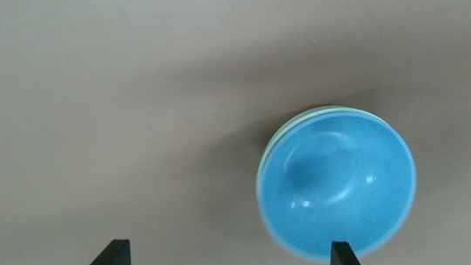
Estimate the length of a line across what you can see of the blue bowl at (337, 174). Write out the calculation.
Physical span: about 13.8 cm
Edge pixels: (257, 184), (415, 184)
Span in the image = 415 - 257 = 158 px
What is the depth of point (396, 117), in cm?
33.9
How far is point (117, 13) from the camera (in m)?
0.287
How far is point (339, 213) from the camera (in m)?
0.334
